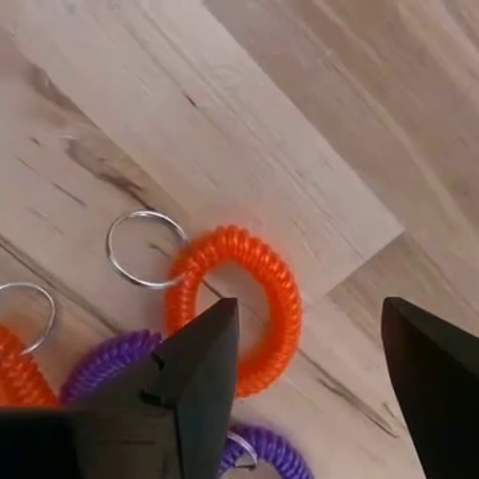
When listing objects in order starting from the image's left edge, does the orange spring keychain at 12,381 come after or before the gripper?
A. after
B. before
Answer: B
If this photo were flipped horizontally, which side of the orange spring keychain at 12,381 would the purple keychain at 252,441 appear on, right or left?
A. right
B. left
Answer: B
